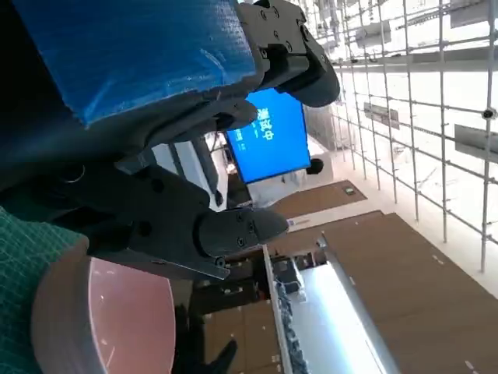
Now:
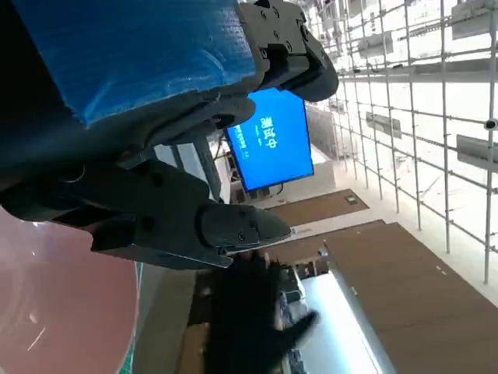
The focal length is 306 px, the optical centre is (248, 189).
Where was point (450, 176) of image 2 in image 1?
[447, 166]
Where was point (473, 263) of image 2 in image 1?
[470, 252]
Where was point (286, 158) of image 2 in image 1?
[283, 150]
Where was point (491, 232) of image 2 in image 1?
[488, 221]
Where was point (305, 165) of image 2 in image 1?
[302, 158]
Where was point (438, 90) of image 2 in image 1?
[436, 80]
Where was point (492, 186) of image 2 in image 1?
[490, 176]
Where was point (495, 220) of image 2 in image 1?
[491, 209]
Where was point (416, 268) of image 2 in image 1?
[414, 258]
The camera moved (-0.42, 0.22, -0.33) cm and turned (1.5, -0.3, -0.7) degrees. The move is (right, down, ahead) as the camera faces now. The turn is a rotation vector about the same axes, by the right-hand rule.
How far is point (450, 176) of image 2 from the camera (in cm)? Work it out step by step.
Same point in image 1: (447, 166)
Lens distortion: small
Corrected for the turn = (447, 166) rotated by (-1.5, 0.3, 0.7) degrees = (449, 176)
Shift in x = 449 − 450 = -1 px, too small to triangulate
Depth by eye ≈ 341.6 cm
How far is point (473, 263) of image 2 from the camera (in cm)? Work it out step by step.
Same point in image 1: (470, 252)
Lens distortion: small
Corrected for the turn = (470, 252) rotated by (-1.5, 0.3, 0.7) degrees = (473, 263)
Shift in x = 473 − 473 = 0 px, too small to triangulate
Depth by eye ≈ 300.3 cm
